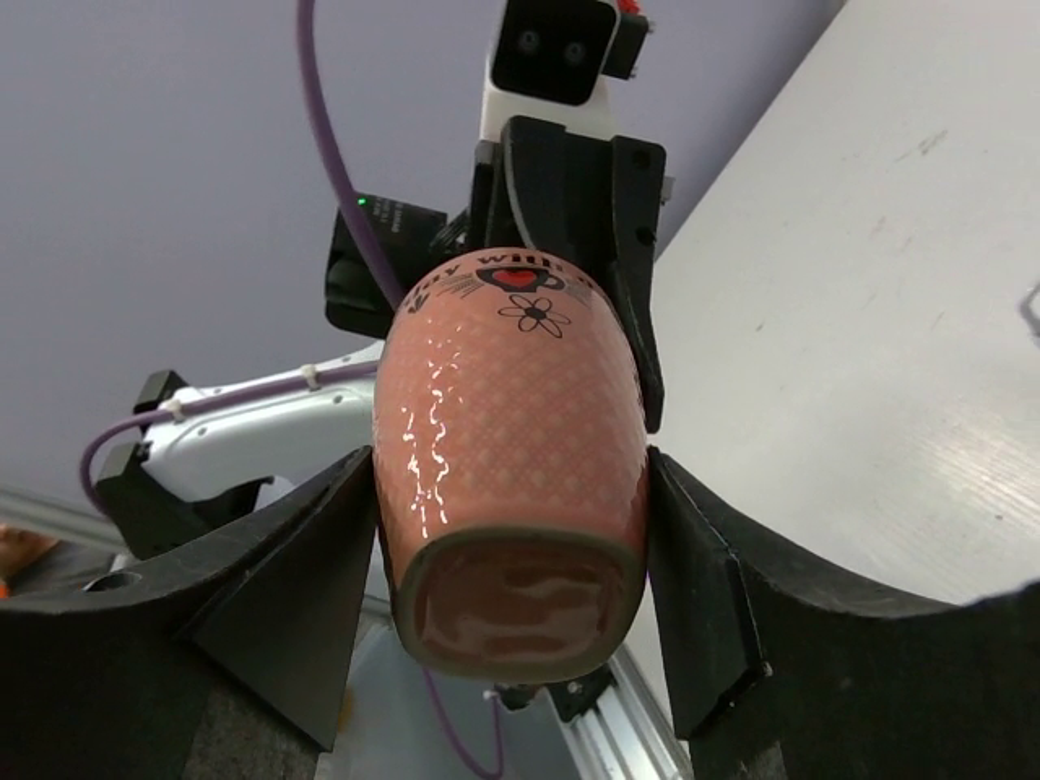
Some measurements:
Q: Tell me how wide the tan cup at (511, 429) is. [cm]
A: 5.6
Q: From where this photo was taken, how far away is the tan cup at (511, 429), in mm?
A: 122
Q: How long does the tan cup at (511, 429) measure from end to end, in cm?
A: 9.9
